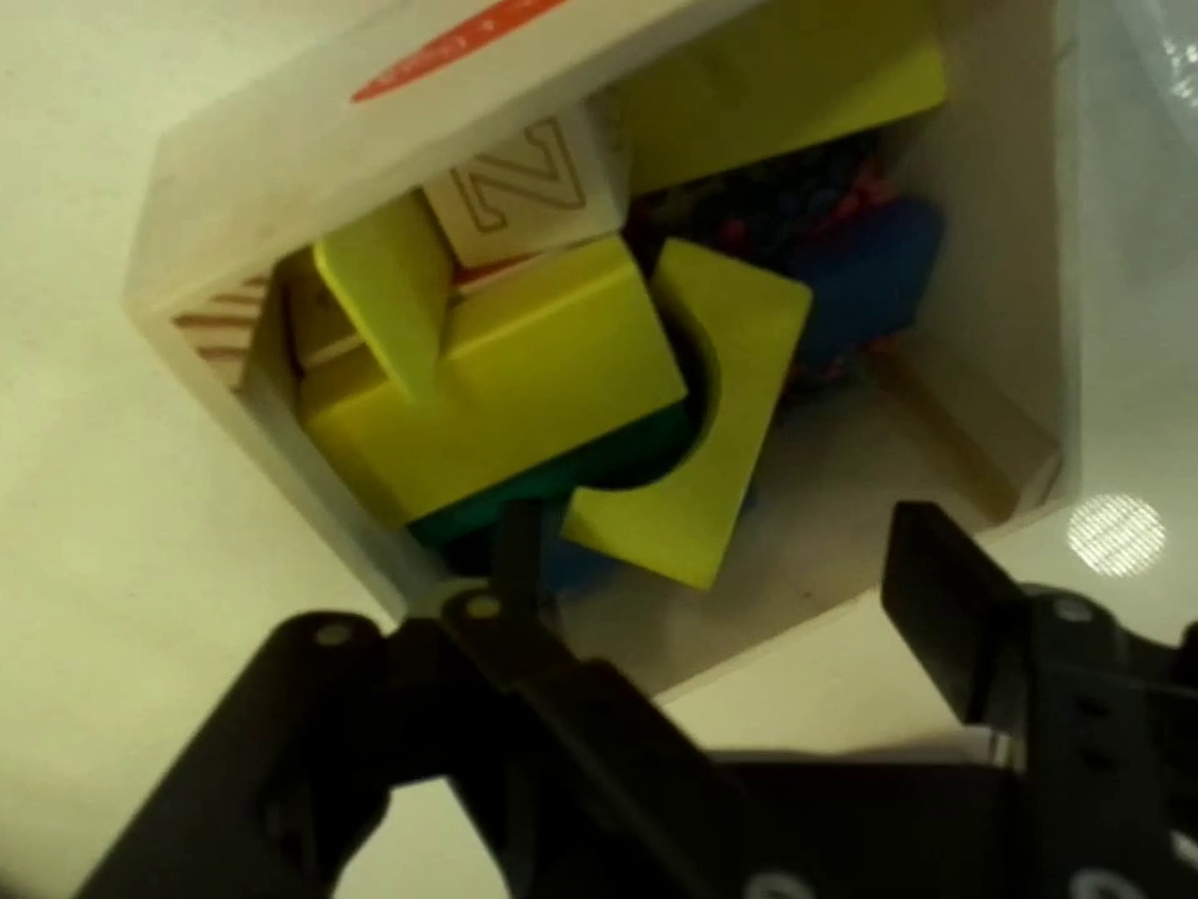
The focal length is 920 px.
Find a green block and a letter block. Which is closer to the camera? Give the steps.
Green block: at (553, 475), depth: about 17.2 cm
Letter block: at (529, 187), depth: about 14.4 cm
Compare the depths: 14.4 < 17.2
Answer: letter block
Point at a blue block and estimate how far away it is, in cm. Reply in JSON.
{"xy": [870, 269], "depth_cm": 18.6}
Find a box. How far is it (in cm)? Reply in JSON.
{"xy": [302, 164], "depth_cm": 12.4}
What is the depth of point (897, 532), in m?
0.16
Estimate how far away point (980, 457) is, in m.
0.20
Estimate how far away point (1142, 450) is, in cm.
28.3
